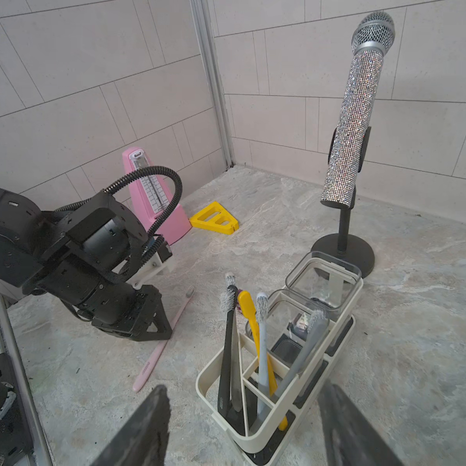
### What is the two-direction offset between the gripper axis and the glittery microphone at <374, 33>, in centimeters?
In the end effector's frame, pointing the fingers straight at the glittery microphone at <374, 33> calls for a shift of 15.6 centimeters right and 16.4 centimeters up.

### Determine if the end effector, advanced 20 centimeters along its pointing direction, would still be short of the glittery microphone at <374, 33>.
Yep.

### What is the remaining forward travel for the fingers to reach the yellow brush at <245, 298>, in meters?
Along where the gripper points, the separation between its tips and the yellow brush at <245, 298> is 0.129 meters.

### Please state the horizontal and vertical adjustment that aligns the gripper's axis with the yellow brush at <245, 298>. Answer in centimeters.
In gripper coordinates, pointing the fingers straight at the yellow brush at <245, 298> calls for a shift of 0.2 centimeters left and 5.7 centimeters down.

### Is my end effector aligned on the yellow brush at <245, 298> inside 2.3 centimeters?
Nope.

